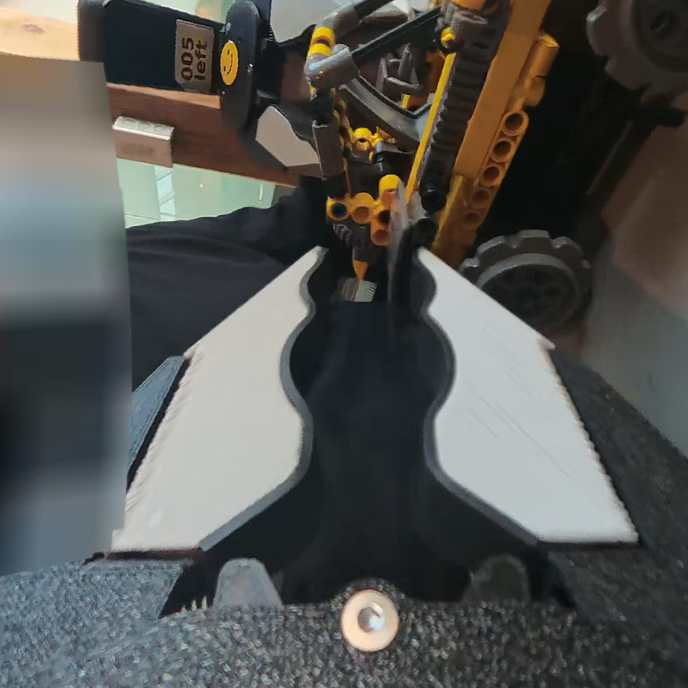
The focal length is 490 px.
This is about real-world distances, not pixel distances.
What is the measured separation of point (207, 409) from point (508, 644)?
55 mm

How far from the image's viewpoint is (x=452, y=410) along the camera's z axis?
0.083 metres

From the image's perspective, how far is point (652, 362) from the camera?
0.385 feet

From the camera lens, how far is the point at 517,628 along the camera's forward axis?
0.173 feet

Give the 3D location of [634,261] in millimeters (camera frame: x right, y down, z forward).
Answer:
(78, -23, 126)

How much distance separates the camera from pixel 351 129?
16.8 centimetres

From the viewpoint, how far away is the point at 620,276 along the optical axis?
5.17 inches

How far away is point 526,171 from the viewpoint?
0.144m

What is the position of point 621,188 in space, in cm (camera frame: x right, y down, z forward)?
(8.0, -4.6, 13.4)

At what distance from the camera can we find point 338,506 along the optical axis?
34.2cm

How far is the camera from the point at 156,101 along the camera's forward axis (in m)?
0.934

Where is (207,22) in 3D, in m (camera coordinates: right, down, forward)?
(-0.085, -0.205, 0.301)

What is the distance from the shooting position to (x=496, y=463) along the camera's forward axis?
7.4cm
